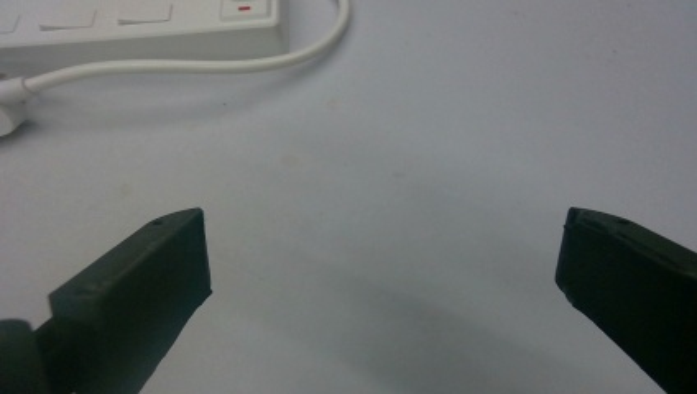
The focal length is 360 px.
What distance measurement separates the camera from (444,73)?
0.212 metres

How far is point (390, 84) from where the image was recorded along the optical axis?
8.24 inches

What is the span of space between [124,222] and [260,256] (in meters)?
0.074

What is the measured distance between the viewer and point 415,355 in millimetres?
152

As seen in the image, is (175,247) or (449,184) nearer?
(175,247)

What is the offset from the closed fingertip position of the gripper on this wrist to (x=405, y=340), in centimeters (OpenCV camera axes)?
(1.6, 5.4, 4.2)

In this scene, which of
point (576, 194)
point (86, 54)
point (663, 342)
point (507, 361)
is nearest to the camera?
point (663, 342)

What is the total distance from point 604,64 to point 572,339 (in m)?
0.163

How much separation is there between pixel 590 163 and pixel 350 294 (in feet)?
0.468

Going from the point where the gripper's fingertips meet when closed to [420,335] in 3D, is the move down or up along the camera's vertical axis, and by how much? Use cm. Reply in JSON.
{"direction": "down", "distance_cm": 5.2}

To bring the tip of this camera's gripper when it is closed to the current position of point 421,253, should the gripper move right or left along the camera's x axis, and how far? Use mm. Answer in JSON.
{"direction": "right", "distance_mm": 26}

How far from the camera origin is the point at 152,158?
0.194m

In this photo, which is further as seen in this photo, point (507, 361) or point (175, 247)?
point (507, 361)

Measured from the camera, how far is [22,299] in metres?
0.166

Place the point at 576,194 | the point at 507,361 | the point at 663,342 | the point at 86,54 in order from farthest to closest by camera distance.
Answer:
the point at 86,54 > the point at 576,194 > the point at 507,361 > the point at 663,342

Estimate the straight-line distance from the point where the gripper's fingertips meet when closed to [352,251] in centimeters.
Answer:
6.1

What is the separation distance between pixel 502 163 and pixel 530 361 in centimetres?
9.5

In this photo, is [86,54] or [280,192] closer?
[280,192]

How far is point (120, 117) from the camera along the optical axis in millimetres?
206

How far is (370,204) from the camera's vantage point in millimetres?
180

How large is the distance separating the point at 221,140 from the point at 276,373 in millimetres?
123

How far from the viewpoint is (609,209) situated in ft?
0.577

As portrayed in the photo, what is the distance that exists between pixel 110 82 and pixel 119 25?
0.114ft

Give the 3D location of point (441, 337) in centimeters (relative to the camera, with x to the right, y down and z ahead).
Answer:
(4.1, 6.1, 15.4)

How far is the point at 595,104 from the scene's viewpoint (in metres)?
0.201

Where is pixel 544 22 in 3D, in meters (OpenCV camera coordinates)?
(0.127, -0.113, 0.226)

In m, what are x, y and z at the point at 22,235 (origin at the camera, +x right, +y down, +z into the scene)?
(-0.163, 0.019, 0.178)
